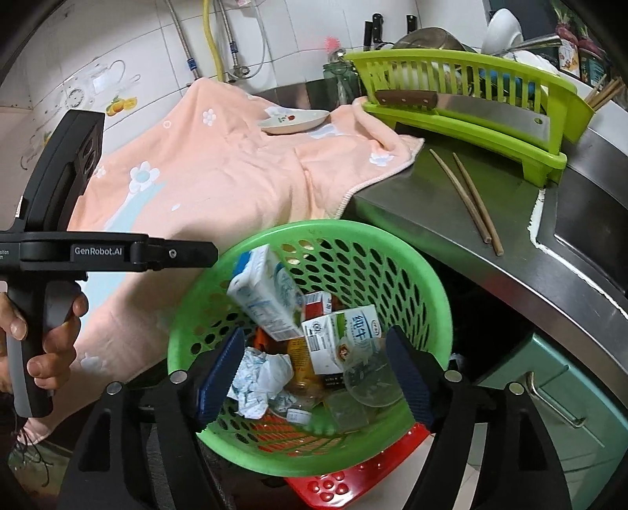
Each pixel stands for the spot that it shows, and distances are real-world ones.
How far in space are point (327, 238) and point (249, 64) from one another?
696mm

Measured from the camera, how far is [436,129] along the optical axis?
1.036 ft

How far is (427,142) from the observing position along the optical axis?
358 millimetres

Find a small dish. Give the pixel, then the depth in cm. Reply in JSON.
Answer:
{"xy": [294, 119], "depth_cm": 57.8}

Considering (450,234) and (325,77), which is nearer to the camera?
(450,234)

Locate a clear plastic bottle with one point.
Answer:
(373,376)

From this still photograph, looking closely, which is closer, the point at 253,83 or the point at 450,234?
the point at 450,234

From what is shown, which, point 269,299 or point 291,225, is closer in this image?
point 269,299

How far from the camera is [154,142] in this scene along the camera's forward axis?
0.503 metres

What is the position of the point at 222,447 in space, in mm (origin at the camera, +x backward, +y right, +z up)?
(-131, -66, -132)

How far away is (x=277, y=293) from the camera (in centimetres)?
26.6

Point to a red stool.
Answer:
(353, 471)

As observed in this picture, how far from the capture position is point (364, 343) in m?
0.269

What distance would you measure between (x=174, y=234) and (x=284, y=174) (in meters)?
0.168

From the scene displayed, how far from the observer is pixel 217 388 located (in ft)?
0.253

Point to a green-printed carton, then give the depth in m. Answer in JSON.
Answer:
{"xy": [345, 337], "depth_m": 0.259}

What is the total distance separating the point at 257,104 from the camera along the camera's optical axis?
0.555 m

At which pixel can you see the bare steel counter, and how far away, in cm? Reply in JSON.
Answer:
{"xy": [392, 195], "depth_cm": 25.6}

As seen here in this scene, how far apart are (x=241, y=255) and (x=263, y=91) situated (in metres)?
0.684

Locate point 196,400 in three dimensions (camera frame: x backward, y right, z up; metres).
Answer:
(-0.064, -0.039, -0.044)

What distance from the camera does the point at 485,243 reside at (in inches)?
7.11

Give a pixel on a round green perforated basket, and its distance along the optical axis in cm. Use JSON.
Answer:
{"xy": [392, 243], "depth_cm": 24.5}

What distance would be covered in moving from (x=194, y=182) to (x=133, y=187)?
297 millimetres
